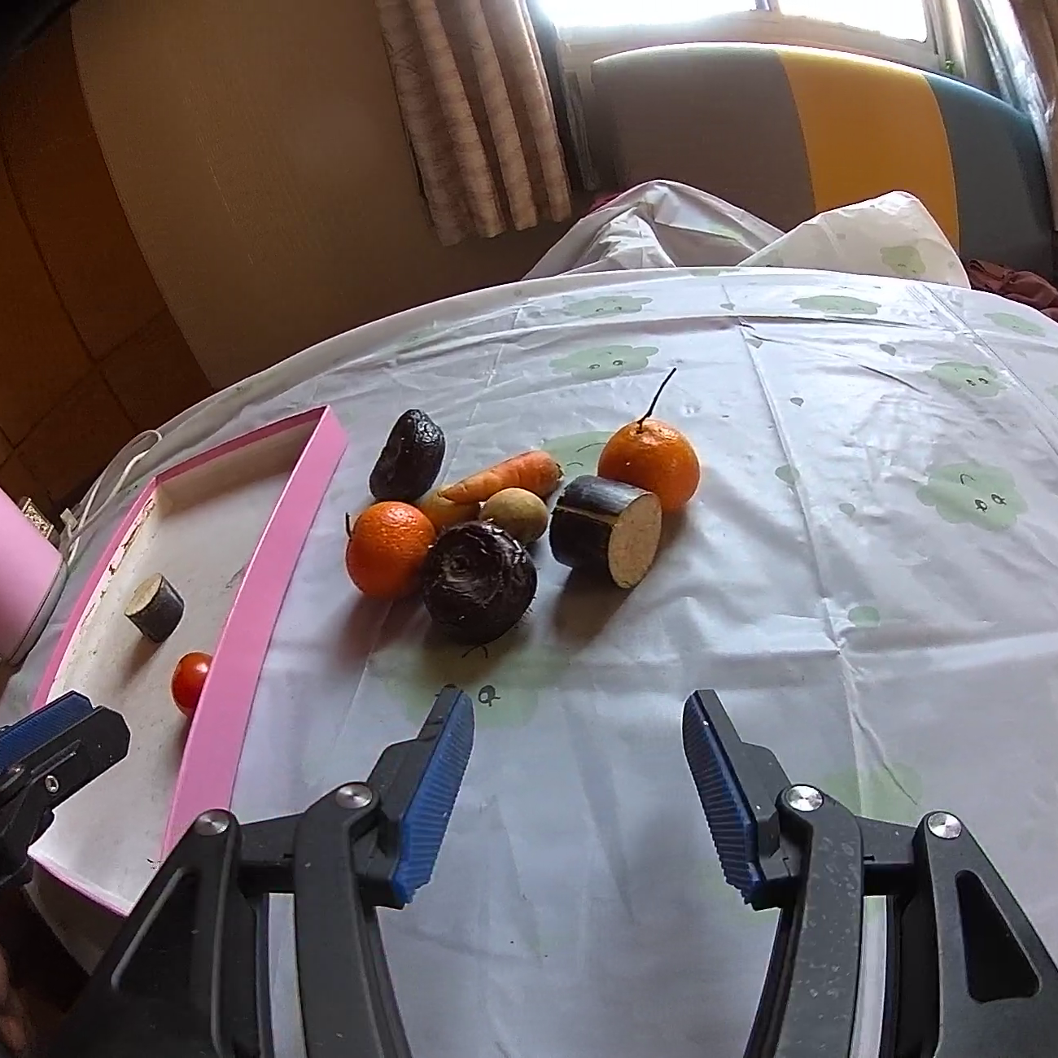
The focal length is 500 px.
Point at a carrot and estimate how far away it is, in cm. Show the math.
Pixel: (532, 472)
Opposite edges: (461, 479), (561, 471)
Size in the image = √((561 - 461)² + (479 - 471)²) = 100 px
Physical size ≈ 4.4 cm
Distance = focal length · physical size / size in the image = 500 · 4.4 / 100 = 22.0 cm
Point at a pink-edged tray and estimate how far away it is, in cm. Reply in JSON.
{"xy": [225, 519], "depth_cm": 27.0}
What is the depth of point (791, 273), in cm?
36.1
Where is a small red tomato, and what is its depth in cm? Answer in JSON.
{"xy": [194, 666], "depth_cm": 16.1}
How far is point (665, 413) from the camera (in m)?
0.248
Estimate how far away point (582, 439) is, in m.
0.246
